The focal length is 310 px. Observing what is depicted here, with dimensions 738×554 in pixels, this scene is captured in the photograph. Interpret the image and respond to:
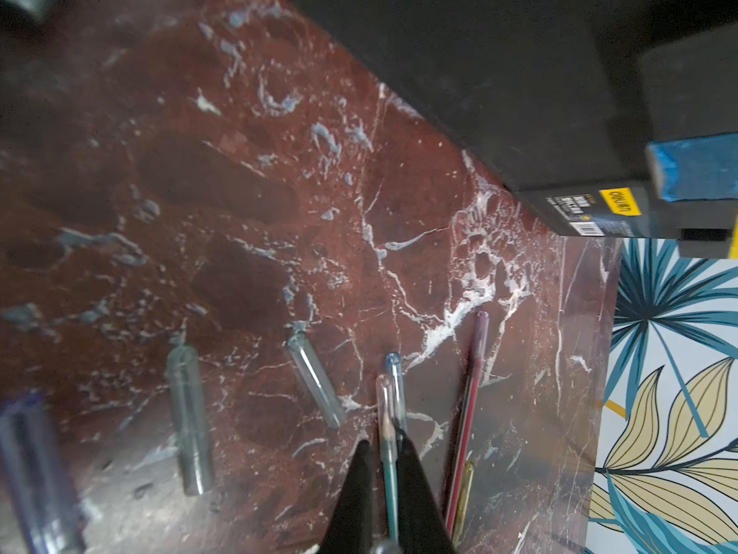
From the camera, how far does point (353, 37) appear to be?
0.129 meters

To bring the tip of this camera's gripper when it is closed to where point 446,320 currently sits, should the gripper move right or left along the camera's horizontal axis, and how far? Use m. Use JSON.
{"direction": "right", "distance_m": 0.049}

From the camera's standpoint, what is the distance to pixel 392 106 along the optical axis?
0.166 m

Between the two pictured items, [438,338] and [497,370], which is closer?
[438,338]

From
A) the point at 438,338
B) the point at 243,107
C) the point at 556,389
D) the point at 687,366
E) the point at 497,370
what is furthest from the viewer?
the point at 687,366

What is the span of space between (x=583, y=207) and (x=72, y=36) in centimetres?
29.2

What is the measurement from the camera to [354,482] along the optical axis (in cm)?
7.6

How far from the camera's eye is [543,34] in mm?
104

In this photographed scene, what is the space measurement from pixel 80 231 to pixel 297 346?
0.253 feet

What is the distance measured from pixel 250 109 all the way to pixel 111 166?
0.160 feet

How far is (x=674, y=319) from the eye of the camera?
55.2 cm

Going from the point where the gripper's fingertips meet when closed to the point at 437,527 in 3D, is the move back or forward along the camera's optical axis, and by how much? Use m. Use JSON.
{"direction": "back", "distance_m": 0.033}

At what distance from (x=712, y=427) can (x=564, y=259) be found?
1.495 feet

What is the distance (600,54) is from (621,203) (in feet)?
0.497

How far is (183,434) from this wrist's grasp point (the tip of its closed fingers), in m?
0.072

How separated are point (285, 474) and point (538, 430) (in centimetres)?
32.2

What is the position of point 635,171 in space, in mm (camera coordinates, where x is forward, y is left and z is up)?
(174, -157, 58)

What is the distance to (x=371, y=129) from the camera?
0.158m

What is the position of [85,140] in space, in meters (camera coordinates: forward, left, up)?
(0.092, 0.080, 0.036)

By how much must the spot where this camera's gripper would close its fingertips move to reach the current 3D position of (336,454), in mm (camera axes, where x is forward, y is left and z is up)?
(64, 21, -34)

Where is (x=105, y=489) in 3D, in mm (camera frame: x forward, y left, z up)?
(101, 82, -62)

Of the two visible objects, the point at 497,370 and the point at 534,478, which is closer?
the point at 497,370

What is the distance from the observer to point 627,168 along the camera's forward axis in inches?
6.81

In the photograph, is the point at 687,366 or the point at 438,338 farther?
the point at 687,366

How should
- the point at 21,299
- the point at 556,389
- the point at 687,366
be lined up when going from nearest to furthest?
the point at 21,299 → the point at 556,389 → the point at 687,366

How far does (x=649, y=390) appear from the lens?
56.4 centimetres

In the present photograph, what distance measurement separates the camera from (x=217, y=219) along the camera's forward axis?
0.115 meters
